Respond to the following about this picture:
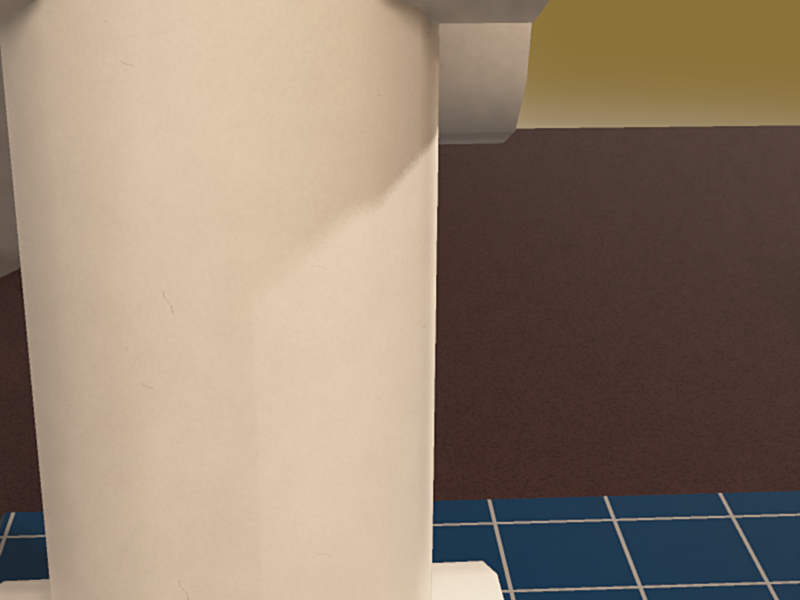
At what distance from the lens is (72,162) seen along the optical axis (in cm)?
23.9

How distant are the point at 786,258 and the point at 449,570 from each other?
11.212ft

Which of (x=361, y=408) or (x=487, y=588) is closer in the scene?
(x=361, y=408)

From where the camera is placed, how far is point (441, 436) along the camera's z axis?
272.8 cm

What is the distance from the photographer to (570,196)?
13.286 ft

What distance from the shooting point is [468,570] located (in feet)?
1.077

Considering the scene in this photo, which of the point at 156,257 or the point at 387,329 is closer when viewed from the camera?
the point at 156,257

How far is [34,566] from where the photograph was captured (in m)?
0.580

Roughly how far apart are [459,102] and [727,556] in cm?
27.3

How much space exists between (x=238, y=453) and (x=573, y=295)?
10.351ft

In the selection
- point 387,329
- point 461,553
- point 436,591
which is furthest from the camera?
point 461,553

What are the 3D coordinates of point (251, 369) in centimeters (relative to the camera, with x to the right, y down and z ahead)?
(-2.5, 1.2, 24.6)

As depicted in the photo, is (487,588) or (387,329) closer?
(387,329)

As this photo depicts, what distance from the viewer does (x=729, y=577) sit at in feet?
1.891

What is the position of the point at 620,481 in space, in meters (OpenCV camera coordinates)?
(0.387, 0.318, 2.576)

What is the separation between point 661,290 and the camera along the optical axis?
3.410m

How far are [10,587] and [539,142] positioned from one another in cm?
428.4

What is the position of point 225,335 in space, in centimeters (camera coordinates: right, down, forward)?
(-2.9, 0.6, 24.4)

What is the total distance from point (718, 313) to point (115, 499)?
3.119m

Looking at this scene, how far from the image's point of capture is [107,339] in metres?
0.248

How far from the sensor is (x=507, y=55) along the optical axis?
38.7cm

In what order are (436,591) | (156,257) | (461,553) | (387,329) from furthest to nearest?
1. (461,553)
2. (436,591)
3. (387,329)
4. (156,257)
